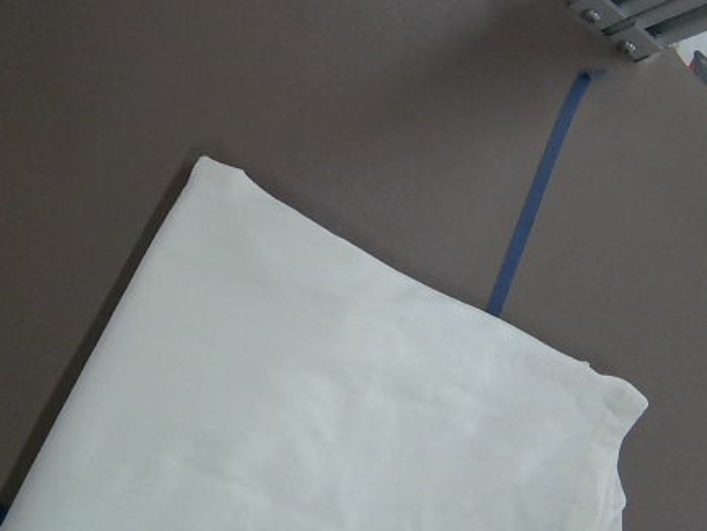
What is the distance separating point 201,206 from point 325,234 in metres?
0.064

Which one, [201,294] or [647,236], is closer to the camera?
[201,294]

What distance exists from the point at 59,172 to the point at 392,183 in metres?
0.164

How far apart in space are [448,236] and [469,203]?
0.92 inches

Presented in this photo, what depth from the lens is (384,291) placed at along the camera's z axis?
384mm

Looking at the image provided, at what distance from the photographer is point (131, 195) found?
0.325m

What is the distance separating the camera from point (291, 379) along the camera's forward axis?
1.167 feet

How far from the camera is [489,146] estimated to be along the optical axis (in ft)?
1.391

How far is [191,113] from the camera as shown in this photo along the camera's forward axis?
1.119 feet

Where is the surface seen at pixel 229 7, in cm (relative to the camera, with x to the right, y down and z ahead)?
(-5.9, -12.2, 35.4)

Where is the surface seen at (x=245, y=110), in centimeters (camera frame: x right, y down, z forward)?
(-5.1, -7.3, 35.5)

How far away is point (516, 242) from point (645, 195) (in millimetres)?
110

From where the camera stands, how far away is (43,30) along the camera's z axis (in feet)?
1.021

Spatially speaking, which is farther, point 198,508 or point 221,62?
point 221,62

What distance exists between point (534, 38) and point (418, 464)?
25.1cm

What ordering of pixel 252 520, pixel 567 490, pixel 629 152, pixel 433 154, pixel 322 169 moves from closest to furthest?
pixel 252 520
pixel 322 169
pixel 433 154
pixel 567 490
pixel 629 152

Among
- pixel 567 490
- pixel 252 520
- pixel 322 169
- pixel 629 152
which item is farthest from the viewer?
pixel 629 152

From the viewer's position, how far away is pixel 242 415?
342mm

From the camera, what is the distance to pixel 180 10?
0.342 m

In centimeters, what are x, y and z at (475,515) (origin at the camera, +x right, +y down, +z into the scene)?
(6.3, 12.8, 40.0)

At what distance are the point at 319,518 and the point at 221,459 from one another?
0.057m

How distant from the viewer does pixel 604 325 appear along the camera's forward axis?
0.457 m

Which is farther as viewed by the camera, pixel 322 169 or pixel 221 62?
pixel 322 169
